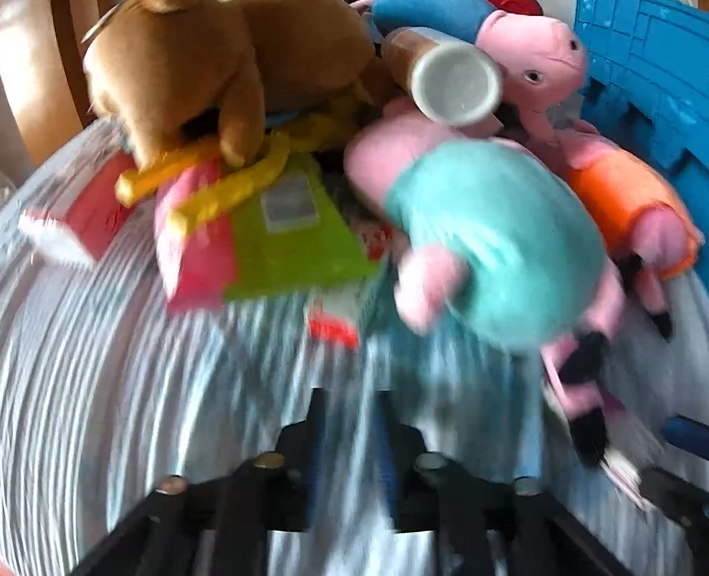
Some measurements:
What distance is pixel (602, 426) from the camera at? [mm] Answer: 99
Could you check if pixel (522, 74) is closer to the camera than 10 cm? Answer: No
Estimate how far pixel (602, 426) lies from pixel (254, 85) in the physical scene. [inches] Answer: 8.5
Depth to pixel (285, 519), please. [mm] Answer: 63
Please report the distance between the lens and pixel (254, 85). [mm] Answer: 120
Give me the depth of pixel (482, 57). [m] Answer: 0.099
